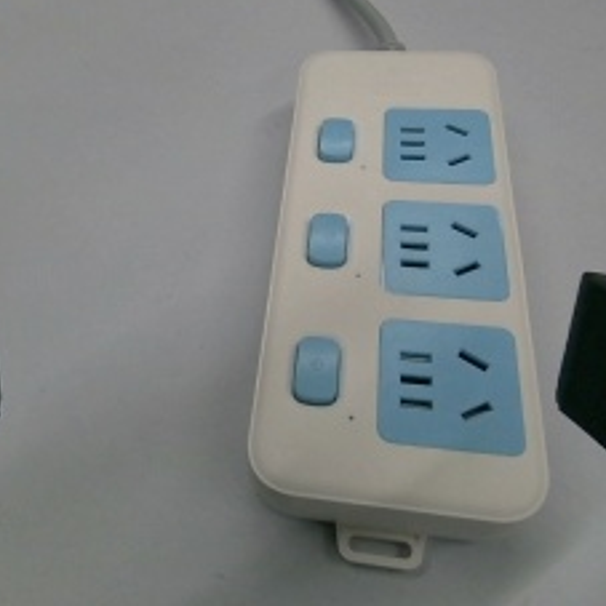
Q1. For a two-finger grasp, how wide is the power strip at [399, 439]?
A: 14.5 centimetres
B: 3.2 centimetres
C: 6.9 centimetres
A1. C

